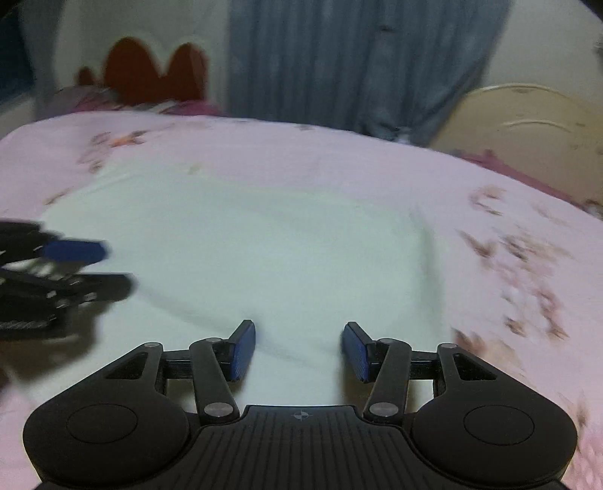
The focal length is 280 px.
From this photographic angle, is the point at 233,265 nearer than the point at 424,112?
Yes

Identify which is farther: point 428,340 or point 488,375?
point 428,340

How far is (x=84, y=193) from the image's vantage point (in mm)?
256

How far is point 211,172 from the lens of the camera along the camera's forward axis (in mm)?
299

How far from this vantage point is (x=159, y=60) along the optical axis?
1.27m

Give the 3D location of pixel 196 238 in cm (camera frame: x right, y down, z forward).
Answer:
(-8.3, -1.7, 21.7)

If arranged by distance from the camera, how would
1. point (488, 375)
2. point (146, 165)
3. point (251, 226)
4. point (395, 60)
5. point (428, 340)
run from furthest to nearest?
point (395, 60) > point (146, 165) > point (251, 226) > point (428, 340) > point (488, 375)

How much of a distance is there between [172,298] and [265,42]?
1.50 m

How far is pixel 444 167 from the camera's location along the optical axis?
0.38m

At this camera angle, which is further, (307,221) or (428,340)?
(307,221)

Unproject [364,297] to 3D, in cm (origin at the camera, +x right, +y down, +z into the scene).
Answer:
(4.6, 2.6, 18.9)

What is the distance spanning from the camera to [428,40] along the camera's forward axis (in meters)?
0.94

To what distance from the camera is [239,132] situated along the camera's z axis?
15.47 inches

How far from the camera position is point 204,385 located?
0.07 m

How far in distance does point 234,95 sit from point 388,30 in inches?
35.73

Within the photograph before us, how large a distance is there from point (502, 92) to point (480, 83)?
0.13m

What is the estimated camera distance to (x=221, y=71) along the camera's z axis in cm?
130.0

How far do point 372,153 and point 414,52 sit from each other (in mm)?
1173

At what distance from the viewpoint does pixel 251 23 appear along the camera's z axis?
105.8 centimetres

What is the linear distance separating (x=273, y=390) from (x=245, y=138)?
0.35 m

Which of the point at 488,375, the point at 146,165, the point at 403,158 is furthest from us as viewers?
the point at 403,158

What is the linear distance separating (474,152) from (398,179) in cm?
133.0

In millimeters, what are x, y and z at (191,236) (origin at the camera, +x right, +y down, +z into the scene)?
(-88, -20, 219)
